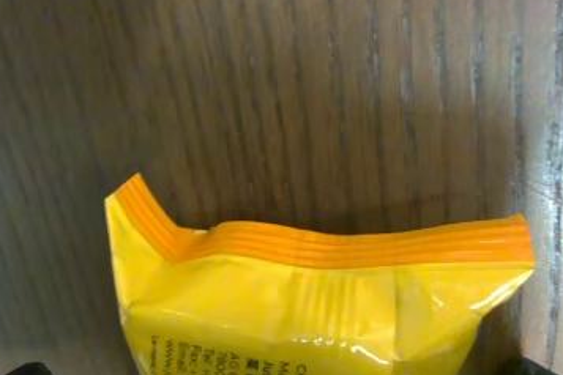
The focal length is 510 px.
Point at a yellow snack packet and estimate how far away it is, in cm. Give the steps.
Pixel: (300, 330)
Opposite edges: (126, 336), (473, 336)
Size in the image = 473 − 126 = 347 px
Real size ≈ 4.9 cm
Depth = focal length × real size / size in the image = 510 × 4.9 / 347 = 7.2 cm
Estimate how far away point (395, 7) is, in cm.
7.4
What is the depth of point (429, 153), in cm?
8.1
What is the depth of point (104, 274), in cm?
10.1
